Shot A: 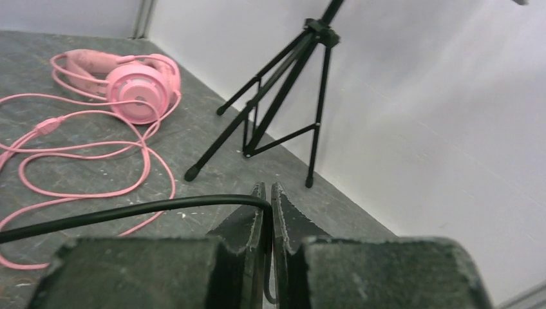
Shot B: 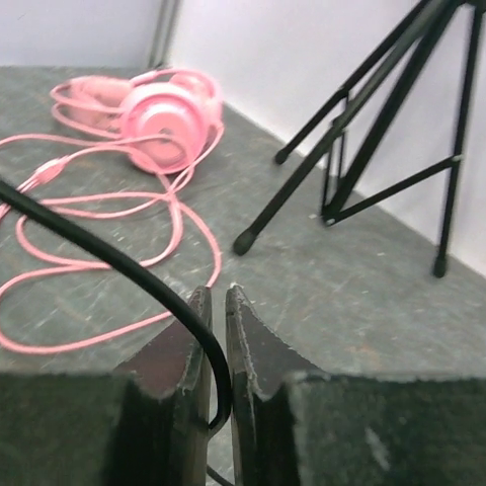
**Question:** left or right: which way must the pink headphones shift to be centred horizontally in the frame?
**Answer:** Right

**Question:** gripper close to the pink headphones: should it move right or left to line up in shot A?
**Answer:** Left

